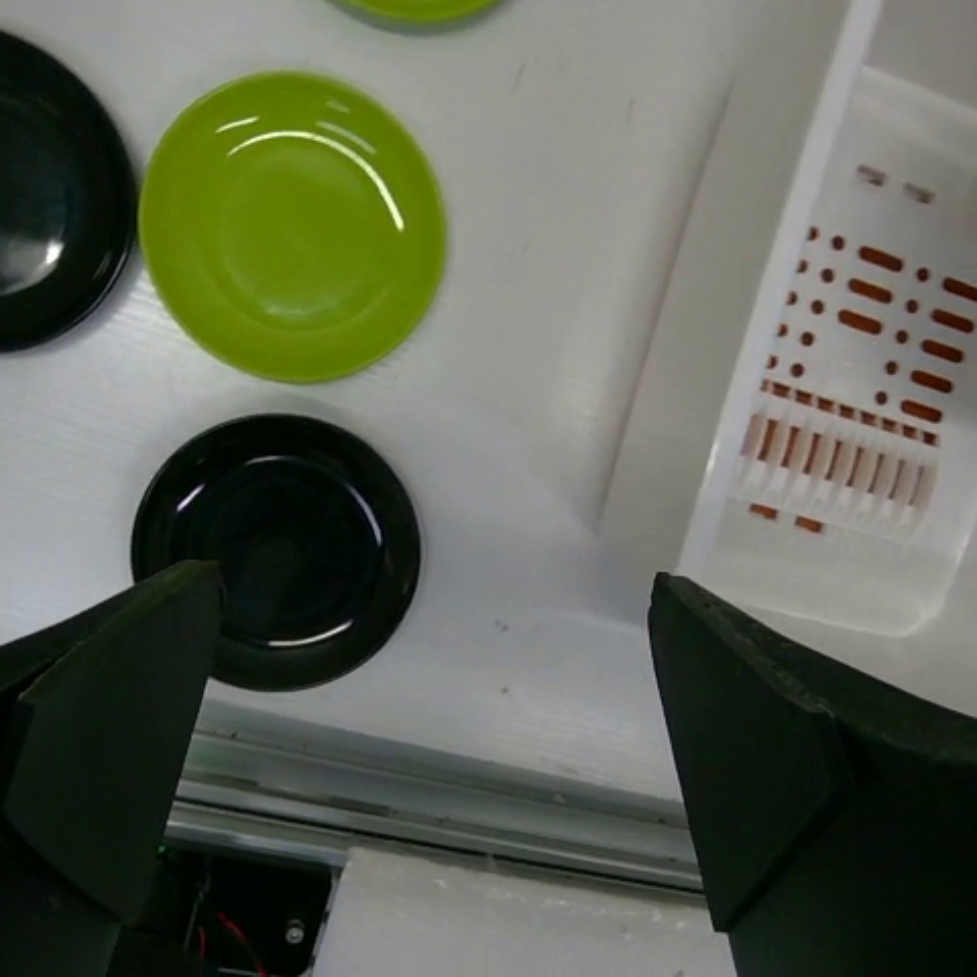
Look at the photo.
Is the lime green plate seen at (292,208) wider than 9.4 cm in width?
[A] Yes [B] No
-> A
In the photo, compared with the glossy black plate seen at (279,497), is the lime green plate seen at (292,208) down or up?
[A] up [B] down
-> A
For horizontal centring in the photo, must the glossy black plate seen at (279,497) travel left or right?
[A] right [B] left
-> A
